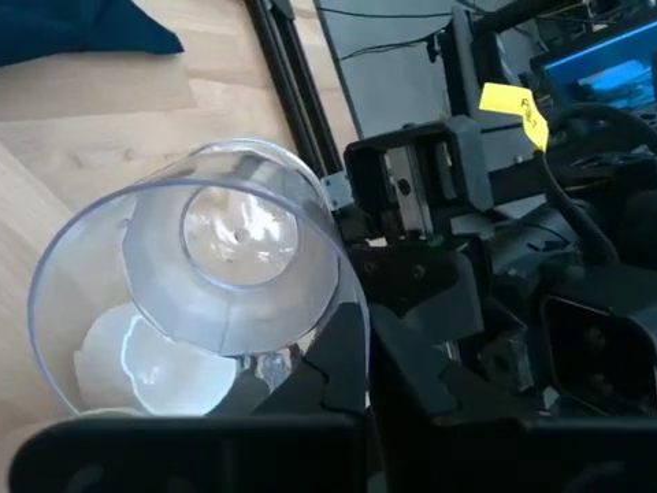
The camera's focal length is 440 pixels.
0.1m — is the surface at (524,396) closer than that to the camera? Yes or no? no
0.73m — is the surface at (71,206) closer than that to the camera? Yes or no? yes
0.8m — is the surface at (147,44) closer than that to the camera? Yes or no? yes
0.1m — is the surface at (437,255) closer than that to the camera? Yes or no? no
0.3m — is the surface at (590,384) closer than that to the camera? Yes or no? yes
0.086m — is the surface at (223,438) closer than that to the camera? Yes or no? yes
